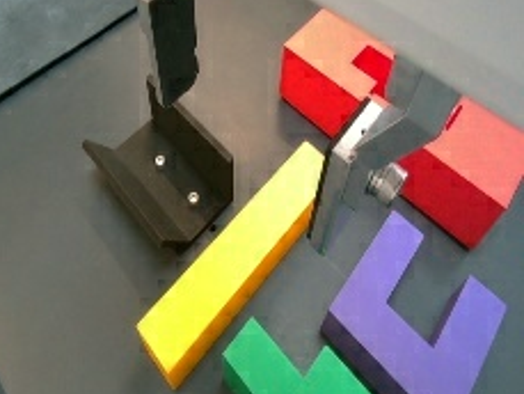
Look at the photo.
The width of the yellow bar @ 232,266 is 49 mm.
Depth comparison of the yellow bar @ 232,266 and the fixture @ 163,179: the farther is the fixture.
